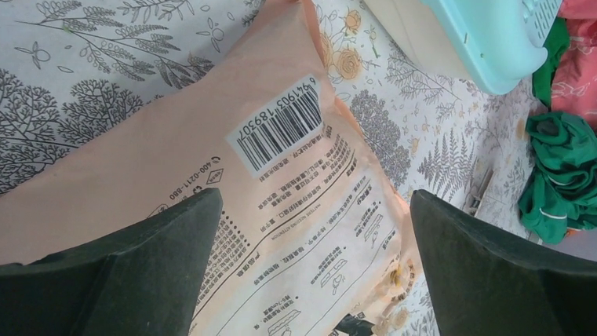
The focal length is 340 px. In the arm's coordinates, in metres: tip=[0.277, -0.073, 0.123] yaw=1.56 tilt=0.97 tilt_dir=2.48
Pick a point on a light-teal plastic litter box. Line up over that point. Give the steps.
Light-teal plastic litter box: pixel (465, 10)
Spot straight below the gripper: (249, 172)
Gap right in the picture: about 0.151 m
Gap up in the picture: about 0.105 m
Picture right, in the arm's axes = (cos(yaw), sin(yaw)) = (cos(1.56), sin(1.56)) = (0.011, 1.000)
Picture up, in the arm's axes = (-sin(yaw), cos(yaw)) = (-1.000, 0.011)
Move = gap right * picture right + gap up * picture up = 0.151 * (0.011, 1.000) + 0.105 * (-1.000, 0.011) = (-0.103, 0.152) m
Target = tip + move = (0.277, -0.073) + (-0.103, 0.152) = (0.174, 0.079) m
Length of the move = sqrt((-0.103)^2 + 0.152^2) = 0.184 m
Lined up before moving (within 0.02 m)? 0.184 >= 0.02, so no
